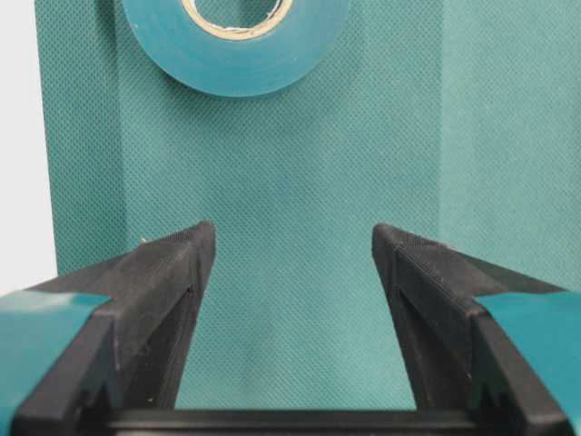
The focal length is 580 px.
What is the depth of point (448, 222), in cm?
20.3
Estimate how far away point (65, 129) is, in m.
0.194
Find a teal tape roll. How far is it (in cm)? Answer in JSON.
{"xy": [227, 63], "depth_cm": 17.7}
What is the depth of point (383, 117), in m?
0.198
